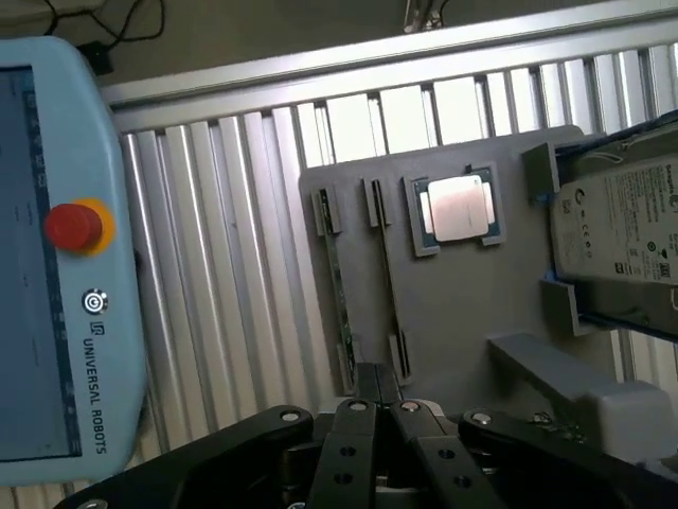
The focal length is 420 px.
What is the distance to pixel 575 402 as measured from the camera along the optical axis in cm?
18.6

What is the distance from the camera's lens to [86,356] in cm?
27.7

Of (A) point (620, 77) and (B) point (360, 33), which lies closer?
(A) point (620, 77)

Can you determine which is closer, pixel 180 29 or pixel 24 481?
pixel 24 481

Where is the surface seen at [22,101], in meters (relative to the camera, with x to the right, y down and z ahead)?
(-0.206, -0.103, 0.270)

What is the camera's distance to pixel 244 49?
115.8 centimetres

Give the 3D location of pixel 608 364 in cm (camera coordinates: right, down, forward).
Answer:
(20.1, 7.8, 30.6)

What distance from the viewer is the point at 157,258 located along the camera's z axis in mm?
316

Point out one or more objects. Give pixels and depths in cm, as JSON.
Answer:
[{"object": "gray fixture tray", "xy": [456, 308], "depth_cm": 30.4}, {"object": "teach pendant", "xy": [63, 265], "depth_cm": 27.3}, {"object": "ram", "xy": [342, 293], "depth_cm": 30.1}, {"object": "hard drive", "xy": [621, 222], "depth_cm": 22.2}, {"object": "CPU", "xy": [458, 207], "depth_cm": 28.7}, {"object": "slatted aluminium table", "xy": [232, 211], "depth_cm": 31.8}]

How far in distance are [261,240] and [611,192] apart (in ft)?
0.747

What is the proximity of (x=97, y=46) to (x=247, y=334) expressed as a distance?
1237 millimetres

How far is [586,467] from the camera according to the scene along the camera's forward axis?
81 mm

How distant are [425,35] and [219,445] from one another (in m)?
0.309

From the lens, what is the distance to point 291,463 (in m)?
0.100

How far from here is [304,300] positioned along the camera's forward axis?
1.032ft

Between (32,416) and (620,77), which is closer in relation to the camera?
(32,416)

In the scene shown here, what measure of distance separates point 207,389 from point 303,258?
12.6 centimetres

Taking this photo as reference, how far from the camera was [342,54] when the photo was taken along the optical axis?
0.304 m
